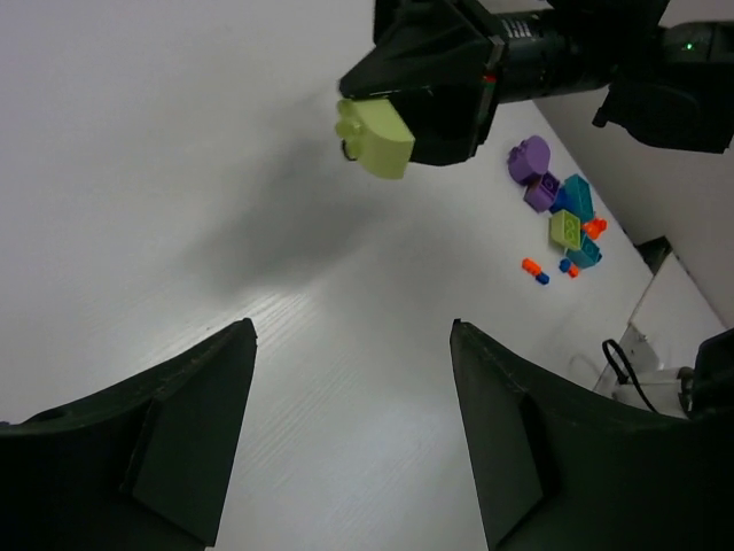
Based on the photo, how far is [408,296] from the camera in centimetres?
44.4

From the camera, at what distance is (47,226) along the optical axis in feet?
1.021

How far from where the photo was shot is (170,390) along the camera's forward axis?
0.088m

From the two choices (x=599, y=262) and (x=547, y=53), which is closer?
(x=547, y=53)

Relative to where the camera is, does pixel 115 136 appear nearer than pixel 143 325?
No

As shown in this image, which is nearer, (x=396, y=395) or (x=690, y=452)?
(x=690, y=452)

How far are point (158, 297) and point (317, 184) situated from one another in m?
0.179

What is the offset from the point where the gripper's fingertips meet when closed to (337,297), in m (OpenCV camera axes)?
(-0.023, 0.001, 0.256)

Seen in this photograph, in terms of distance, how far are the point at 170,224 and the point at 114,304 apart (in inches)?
2.96

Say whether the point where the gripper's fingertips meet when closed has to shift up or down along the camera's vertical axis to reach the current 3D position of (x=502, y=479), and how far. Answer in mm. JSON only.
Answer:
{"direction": "down", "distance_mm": 24}

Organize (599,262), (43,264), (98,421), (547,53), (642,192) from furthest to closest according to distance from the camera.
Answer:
1. (642,192)
2. (599,262)
3. (43,264)
4. (547,53)
5. (98,421)

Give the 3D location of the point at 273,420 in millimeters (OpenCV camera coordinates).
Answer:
(-75, 111, 345)

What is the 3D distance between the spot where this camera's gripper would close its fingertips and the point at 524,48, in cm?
22.6

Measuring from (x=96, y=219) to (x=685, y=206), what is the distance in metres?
0.761

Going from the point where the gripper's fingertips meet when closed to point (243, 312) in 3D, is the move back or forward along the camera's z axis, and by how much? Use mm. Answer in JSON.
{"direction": "forward", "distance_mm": 210}

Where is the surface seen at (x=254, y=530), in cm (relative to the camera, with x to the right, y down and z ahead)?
(-8.3, 18.0, 31.5)

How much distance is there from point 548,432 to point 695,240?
30.78 inches

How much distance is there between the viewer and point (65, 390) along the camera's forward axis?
0.943 feet

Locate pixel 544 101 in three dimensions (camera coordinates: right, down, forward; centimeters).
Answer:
(27.8, -28.0, 71.8)

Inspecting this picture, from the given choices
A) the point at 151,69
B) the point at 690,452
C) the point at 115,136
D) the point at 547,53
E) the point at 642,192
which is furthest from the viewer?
the point at 642,192

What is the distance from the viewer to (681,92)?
0.265 meters

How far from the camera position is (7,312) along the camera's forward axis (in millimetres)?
285

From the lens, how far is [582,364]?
0.539 metres

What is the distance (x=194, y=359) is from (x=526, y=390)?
0.075m

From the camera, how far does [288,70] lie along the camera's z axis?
459 mm

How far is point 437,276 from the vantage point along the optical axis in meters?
0.470

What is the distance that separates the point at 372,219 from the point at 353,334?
12.0cm
